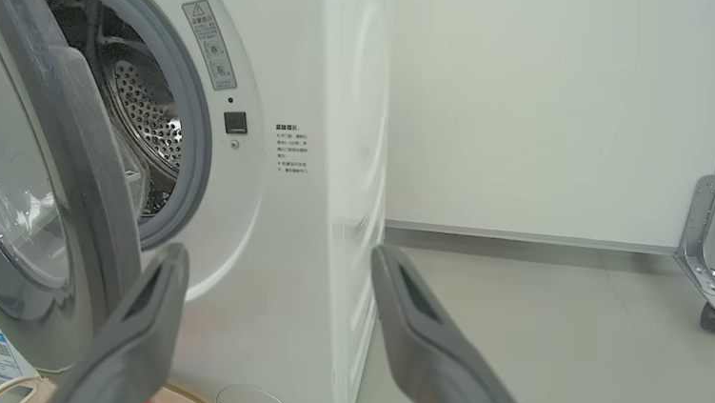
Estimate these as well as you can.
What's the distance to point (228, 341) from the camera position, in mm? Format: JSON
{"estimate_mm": 531}
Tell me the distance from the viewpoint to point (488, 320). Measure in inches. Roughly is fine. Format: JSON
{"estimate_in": 37}
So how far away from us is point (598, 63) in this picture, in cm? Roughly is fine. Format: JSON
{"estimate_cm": 96}
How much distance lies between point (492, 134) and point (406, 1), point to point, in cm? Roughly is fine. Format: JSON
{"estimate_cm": 32}
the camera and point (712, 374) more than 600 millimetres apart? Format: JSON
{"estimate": true}
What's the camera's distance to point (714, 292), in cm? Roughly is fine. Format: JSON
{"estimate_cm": 94}
